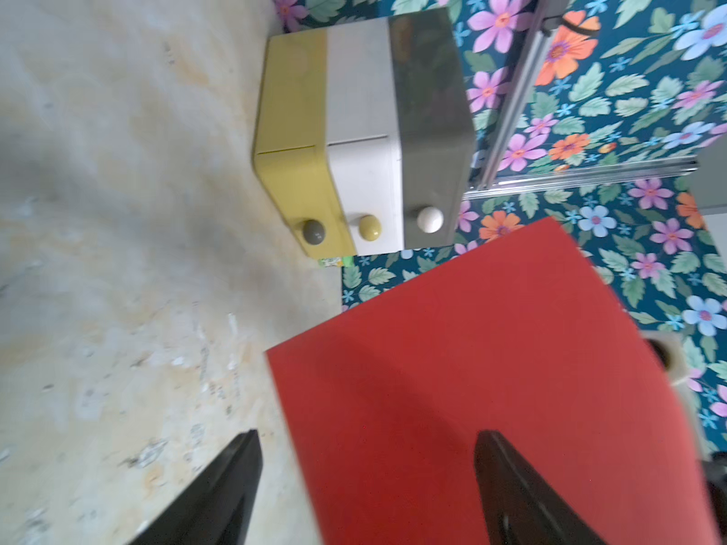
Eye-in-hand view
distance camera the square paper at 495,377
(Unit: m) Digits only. 0.111
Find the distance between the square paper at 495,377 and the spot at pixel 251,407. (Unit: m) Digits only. 0.224
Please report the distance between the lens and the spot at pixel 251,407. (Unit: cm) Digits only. 26.5
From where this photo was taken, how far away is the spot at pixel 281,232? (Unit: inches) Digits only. 14.3
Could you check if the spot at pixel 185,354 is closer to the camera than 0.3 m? Yes.
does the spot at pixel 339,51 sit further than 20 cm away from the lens Yes.
